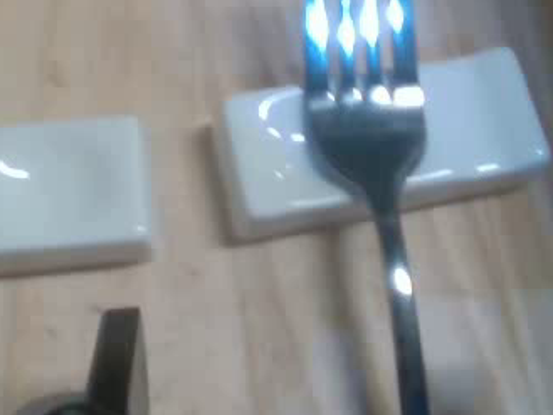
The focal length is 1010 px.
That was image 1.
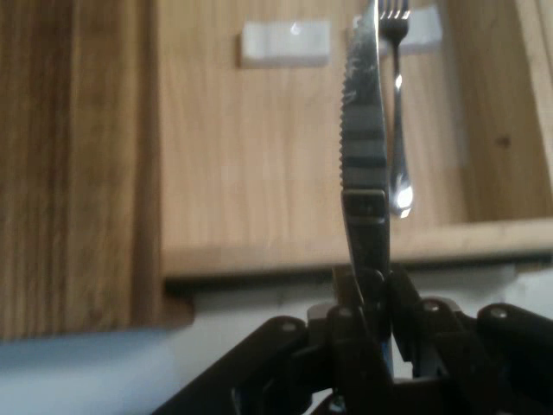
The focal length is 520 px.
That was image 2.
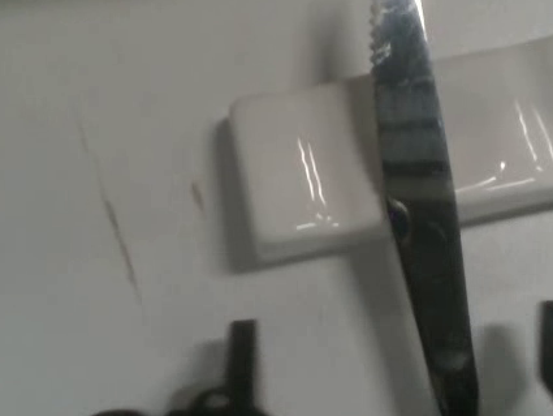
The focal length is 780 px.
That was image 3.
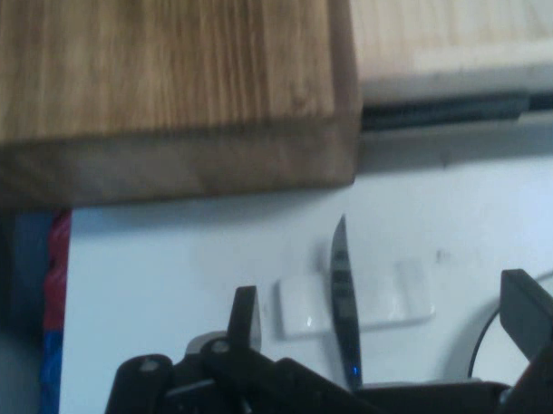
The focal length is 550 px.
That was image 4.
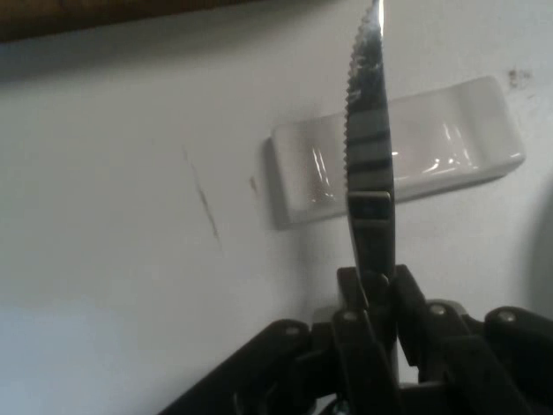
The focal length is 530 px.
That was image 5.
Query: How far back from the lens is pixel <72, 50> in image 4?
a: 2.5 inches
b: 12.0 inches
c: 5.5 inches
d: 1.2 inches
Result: b
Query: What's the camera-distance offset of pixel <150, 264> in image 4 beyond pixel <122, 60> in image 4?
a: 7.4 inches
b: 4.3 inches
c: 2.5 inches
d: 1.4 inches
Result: b
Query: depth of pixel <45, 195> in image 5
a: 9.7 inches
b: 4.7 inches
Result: a
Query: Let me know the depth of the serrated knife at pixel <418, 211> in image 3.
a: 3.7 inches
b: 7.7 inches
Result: b
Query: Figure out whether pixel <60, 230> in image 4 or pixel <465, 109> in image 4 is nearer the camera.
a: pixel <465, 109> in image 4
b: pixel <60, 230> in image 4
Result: a
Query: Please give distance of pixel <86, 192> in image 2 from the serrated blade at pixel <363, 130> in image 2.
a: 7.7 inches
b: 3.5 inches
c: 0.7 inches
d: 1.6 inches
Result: a
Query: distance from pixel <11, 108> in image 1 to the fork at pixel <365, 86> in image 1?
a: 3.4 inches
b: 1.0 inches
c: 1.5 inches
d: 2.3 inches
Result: a
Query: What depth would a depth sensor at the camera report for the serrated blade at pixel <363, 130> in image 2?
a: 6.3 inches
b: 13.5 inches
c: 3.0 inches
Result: a
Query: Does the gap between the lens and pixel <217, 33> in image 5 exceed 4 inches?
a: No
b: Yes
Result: b
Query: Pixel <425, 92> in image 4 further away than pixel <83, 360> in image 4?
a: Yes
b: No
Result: b
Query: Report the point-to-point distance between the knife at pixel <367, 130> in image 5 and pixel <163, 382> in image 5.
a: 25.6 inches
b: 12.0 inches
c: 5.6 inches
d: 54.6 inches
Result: c
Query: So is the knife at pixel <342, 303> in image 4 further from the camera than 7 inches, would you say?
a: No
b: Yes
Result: b
